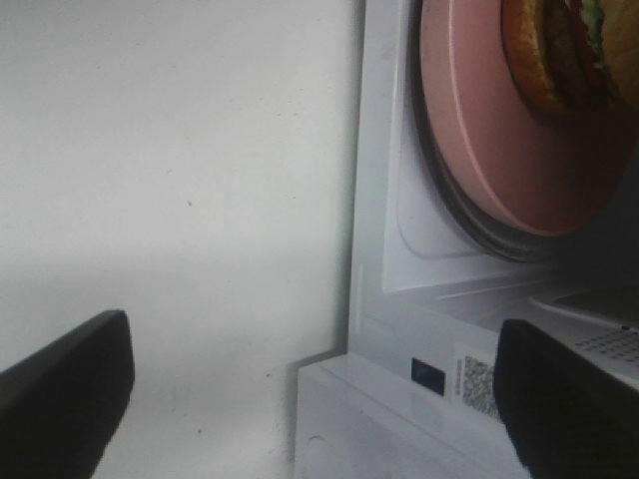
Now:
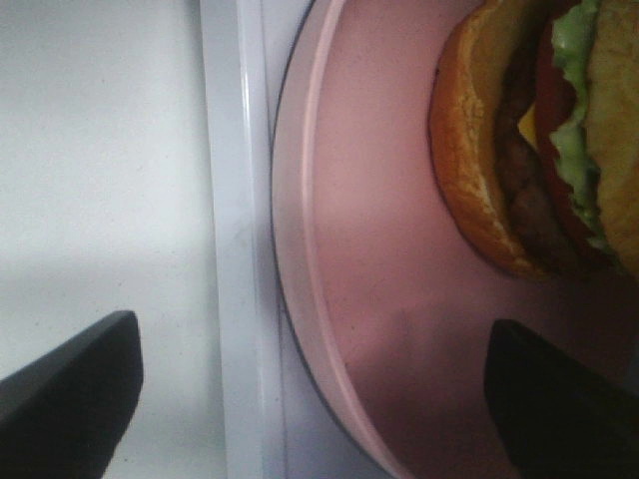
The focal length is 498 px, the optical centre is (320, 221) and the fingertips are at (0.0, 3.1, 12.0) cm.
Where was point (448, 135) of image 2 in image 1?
[516, 4]
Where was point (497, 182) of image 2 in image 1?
[544, 34]
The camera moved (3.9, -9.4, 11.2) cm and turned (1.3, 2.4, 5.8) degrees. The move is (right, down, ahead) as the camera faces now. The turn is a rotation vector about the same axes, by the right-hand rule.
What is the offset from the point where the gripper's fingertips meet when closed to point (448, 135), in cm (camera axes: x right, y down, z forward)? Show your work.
Match in image 1: (516, 4)
Lens distortion: small
Without the rotation = (516, 4) rotated by (-1.3, -2.4, -5.8) degrees = (469, 3)
Parallax in y = 3 − 135 = -132 px
Pixels from centre = 3 − 221 = -218 px
Depth = (focal length × move down − pixels from centre × move ahead) / parallax = (498 × (-9.4) − (-218) × 11.2) / (-132) = (-4681.2 − (-2441.6)) / (-132) = -2239.6 / (-132) = 17.0 cm
Right of the camera = (x − centre x) × depth / focal length = (448 − 320) × 17.0 / 498 = 4.4 cm
Down from the camera = (y − centre y) × depth / focal length = (135 − 221) × 17.0 / 498 = -2.9 cm
Offset = (right, down, depth) − fingertips = (4.4, -2.9, 17.0) − (0.0, 3.1, 12.0) = (4.4, -6.0, 5.0) cm
Would the fingertips close on that exact spot? no
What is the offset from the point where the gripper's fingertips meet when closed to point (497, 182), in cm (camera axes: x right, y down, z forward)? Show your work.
Match in image 1: (544, 34)
Lens distortion: small
Without the rotation = (544, 34) rotated by (-1.3, -2.4, -5.8) degrees = (499, 30)
Parallax in y = 30 − 182 = -152 px
Pixels from centre = 30 − 221 = -191 px
Depth = (focal length × move down − pixels from centre × move ahead) / parallax = (498 × (-9.4) − (-191) × 11.2) / (-152) = (-4681.2 − (-2139.2)) / (-152) = -2542 / (-152) = 16.7 cm
Right of the camera = (x − centre x) × depth / focal length = (497 − 320) × 16.7 / 498 = 5.9 cm
Down from the camera = (y − centre y) × depth / focal length = (182 − 221) × 16.7 / 498 = -1.3 cm
Offset = (right, down, depth) − fingertips = (5.9, -1.3, 16.7) − (0.0, 3.1, 12.0) = (5.9, -4.4, 4.7) cm
Would the fingertips close on that exact spot? no
